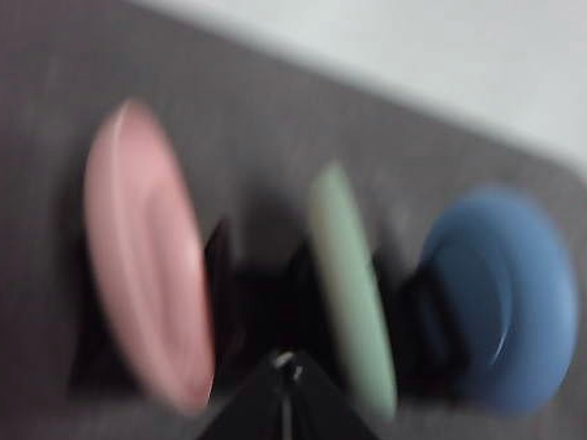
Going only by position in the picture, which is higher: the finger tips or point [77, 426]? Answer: the finger tips
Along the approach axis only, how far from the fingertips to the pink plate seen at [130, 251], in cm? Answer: ~15.7 centimetres
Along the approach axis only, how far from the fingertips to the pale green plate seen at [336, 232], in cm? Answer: ~25.6 centimetres
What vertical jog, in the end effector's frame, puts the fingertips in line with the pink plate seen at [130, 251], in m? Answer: 0.038 metres down
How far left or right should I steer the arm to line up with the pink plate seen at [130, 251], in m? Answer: 0.076 metres to the left
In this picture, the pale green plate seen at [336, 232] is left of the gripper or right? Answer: right
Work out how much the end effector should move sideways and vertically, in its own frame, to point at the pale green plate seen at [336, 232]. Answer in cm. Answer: 3.1 centimetres to the right, 6.6 centimetres down
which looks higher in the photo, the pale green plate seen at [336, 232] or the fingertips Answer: the pale green plate seen at [336, 232]
